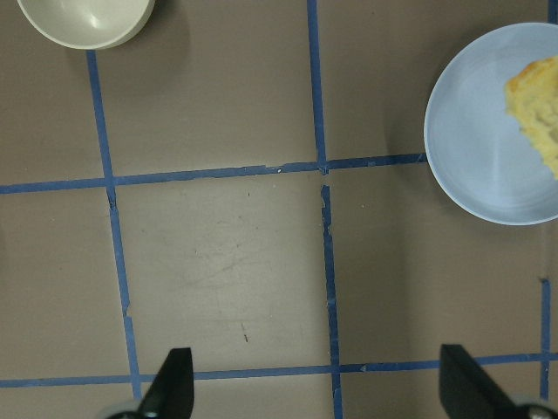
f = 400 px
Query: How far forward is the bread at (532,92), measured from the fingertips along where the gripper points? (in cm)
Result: 24.3cm
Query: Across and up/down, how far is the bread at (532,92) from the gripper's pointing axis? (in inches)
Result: 8.8in right, 5.7in up
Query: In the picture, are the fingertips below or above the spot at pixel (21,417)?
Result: above
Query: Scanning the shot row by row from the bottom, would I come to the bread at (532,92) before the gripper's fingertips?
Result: no
